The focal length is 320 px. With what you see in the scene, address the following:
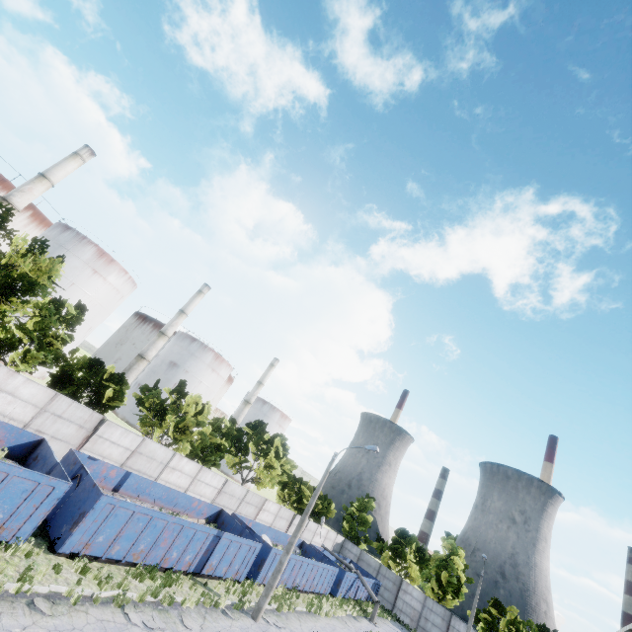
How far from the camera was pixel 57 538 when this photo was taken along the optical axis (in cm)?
1167

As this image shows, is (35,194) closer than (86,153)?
Yes

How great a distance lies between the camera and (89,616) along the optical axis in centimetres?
984

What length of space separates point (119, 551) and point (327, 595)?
22099 millimetres

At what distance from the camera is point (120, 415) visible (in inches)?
2028

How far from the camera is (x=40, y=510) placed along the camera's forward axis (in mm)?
10805

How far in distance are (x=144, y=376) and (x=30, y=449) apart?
149 feet

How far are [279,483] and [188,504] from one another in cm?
1765

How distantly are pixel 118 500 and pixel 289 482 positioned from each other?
93.0ft

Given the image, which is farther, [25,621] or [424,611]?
[424,611]

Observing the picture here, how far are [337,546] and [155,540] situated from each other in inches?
1426

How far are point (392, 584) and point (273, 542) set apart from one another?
21.3 meters

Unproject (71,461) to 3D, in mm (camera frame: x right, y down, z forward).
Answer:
(-11082, 6604, 14328)

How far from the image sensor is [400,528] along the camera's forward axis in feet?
150

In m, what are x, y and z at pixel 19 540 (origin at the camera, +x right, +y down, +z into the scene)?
(-9.76, 7.39, 10.40)

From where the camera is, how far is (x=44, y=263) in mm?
17578

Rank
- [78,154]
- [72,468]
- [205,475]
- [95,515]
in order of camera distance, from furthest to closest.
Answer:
1. [78,154]
2. [205,475]
3. [72,468]
4. [95,515]

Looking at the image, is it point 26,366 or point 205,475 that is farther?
point 205,475

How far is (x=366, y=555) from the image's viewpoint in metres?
41.3

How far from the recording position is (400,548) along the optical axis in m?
42.3

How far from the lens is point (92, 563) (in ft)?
40.6

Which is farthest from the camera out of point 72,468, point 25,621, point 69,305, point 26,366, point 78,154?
point 78,154

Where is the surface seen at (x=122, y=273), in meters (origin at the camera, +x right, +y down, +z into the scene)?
(-27.40, -6.10, 44.84)
